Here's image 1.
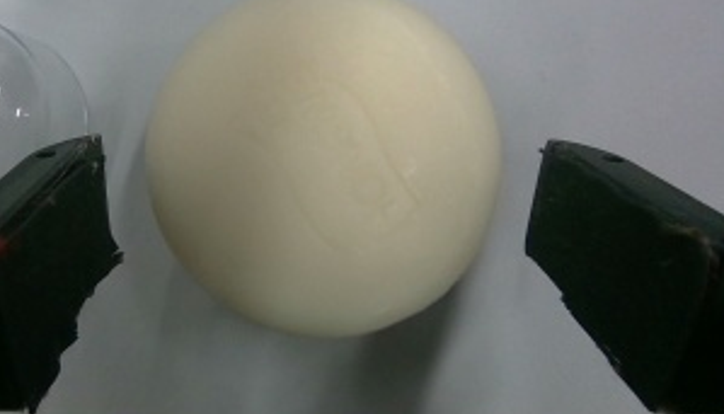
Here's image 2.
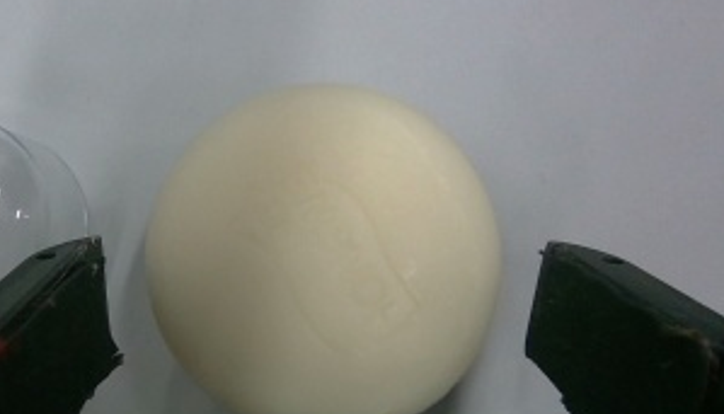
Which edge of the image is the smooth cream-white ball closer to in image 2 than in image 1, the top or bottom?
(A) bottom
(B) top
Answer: A
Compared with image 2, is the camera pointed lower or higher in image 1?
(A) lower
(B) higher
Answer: A
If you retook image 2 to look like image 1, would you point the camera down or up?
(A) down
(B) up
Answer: A
